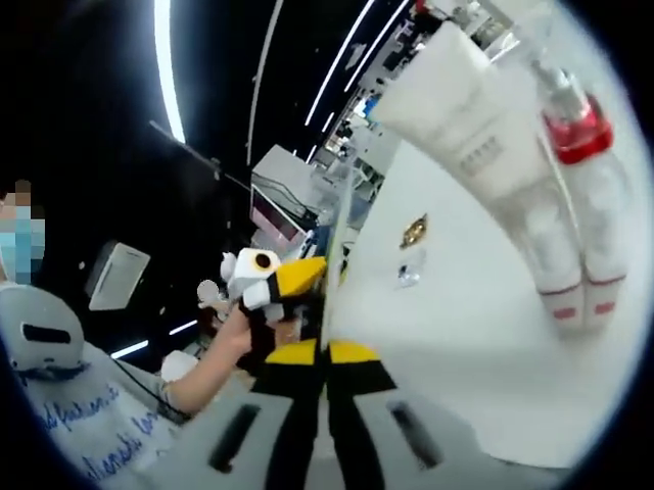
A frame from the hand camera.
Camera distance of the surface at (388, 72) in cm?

378.5

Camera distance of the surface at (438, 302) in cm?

22.3

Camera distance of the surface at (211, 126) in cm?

262.5

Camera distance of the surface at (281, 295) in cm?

17.1

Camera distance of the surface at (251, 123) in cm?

333.1

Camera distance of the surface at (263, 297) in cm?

18.6

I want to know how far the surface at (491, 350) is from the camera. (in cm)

12.3

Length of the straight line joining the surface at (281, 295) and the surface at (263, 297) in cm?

2.6

